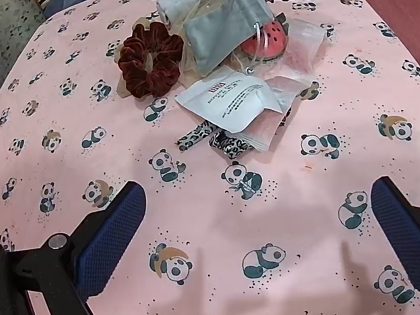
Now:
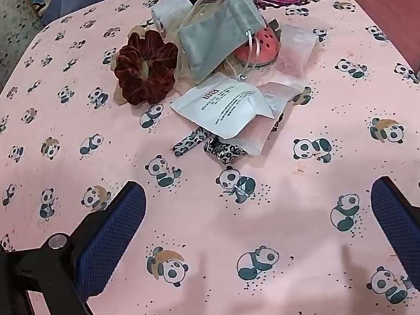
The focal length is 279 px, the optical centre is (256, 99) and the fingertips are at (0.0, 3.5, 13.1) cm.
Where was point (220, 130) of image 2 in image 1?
[227, 124]
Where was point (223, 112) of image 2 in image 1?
[230, 106]
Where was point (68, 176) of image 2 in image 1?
[69, 170]
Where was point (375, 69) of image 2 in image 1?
[383, 66]
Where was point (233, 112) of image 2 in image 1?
[240, 106]
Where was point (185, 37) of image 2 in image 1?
[191, 30]
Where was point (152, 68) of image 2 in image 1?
[157, 60]
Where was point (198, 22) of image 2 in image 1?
[205, 15]
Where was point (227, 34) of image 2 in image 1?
[234, 27]
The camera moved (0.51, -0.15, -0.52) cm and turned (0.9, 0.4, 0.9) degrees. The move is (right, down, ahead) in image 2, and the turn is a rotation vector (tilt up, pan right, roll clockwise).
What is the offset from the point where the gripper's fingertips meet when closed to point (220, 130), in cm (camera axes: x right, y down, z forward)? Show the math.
Same point in image 1: (227, 124)
Lens distortion: small
Corrected for the turn = (227, 124) rotated by (-0.9, -0.4, -0.9) degrees = (225, 129)
Disparity in x = 225 − 220 = 5 px, too small to triangulate
Depth by eye ≈ 22.1 cm
Right of the camera = (x − centre x) × depth ÷ focal length = (220 − 256) × 22.1 ÷ 279 = -2.9 cm
Down from the camera = (y − centre y) × depth ÷ focal length = (130 − 99) × 22.1 ÷ 279 = 2.5 cm
Offset = (right, down, depth) − fingertips = (-2.9, 2.5, 22.1) − (0.0, 3.5, 13.1) = (-2.9, -1.0, 9.0) cm
Would closing now pinch that exact spot? no
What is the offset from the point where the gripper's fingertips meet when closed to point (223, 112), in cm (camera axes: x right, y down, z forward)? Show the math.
Same point in image 1: (230, 106)
Lens distortion: small
Corrected for the turn = (230, 106) rotated by (-0.9, -0.4, -0.9) degrees = (228, 111)
Disparity in x = 228 − 223 = 5 px, too small to triangulate
Depth by eye ≈ 23.2 cm
Right of the camera = (x − centre x) × depth ÷ focal length = (223 − 256) × 23.2 ÷ 279 = -2.7 cm
Down from the camera = (y − centre y) × depth ÷ focal length = (112 − 99) × 23.2 ÷ 279 = 1.1 cm
Offset = (right, down, depth) − fingertips = (-2.7, 1.1, 23.2) − (0.0, 3.5, 13.1) = (-2.7, -2.4, 10.1) cm
Would closing now pinch that exact spot? no
